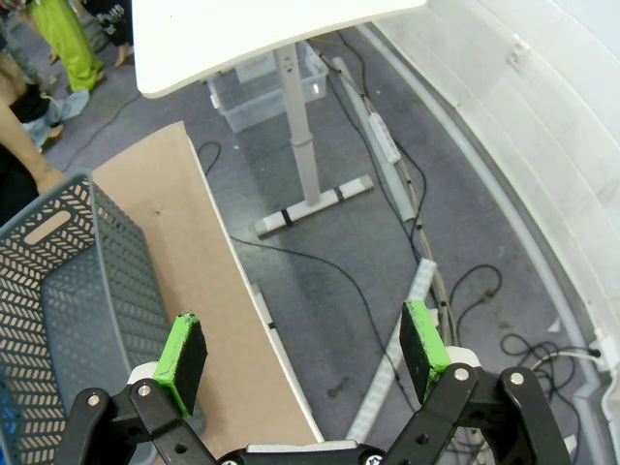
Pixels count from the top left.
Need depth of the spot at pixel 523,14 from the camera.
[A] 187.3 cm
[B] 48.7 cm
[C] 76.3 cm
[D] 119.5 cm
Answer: [C]
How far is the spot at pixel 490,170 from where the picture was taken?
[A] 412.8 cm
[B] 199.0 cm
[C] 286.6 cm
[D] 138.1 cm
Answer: [D]
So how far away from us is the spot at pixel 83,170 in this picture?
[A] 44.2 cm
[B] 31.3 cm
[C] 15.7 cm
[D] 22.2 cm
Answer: [B]
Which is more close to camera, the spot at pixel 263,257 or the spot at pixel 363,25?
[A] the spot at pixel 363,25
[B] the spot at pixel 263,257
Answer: [B]
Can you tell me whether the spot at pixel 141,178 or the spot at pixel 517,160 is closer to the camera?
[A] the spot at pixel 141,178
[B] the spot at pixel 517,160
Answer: [A]
